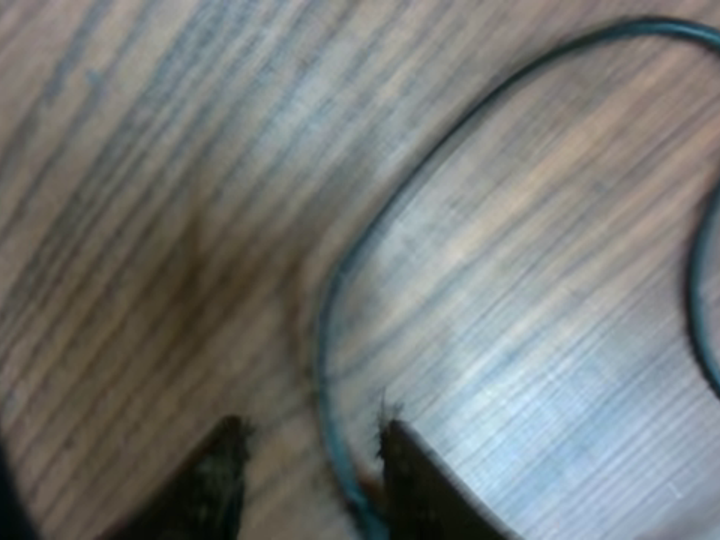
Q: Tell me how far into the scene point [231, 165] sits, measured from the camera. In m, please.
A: The camera sees point [231, 165] at a depth of 0.132 metres.
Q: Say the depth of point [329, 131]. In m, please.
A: The estimated depth of point [329, 131] from the camera is 0.134 metres.
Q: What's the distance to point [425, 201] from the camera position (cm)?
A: Point [425, 201] lies at roughly 14.1 centimetres from the camera.
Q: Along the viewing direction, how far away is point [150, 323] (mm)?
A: Relative to the camera, point [150, 323] sits at a depth of 135 millimetres.
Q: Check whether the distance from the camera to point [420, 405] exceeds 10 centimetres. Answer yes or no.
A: Yes.
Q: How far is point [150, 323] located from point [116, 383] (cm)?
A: As the crow flies, point [150, 323] to point [116, 383] is 2.1 centimetres.
